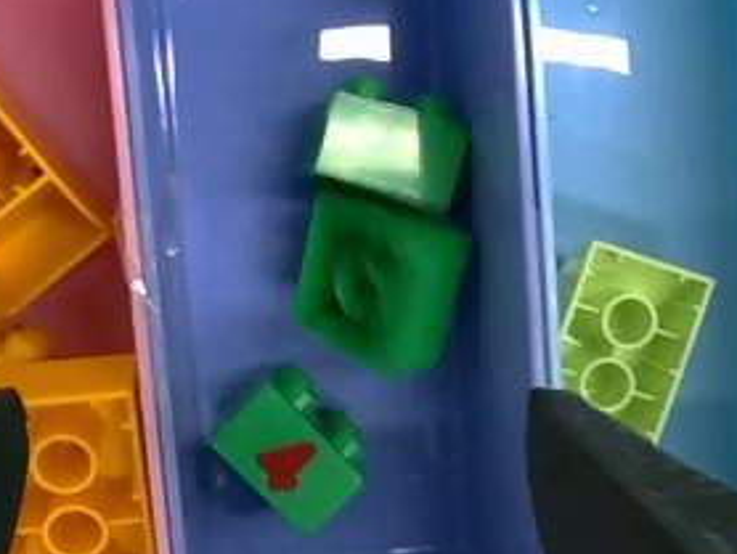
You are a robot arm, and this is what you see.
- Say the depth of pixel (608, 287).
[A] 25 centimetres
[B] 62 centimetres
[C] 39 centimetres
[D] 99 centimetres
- A
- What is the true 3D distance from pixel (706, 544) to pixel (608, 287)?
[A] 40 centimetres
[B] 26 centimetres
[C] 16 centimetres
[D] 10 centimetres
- C
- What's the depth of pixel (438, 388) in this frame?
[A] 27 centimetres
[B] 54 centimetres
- A
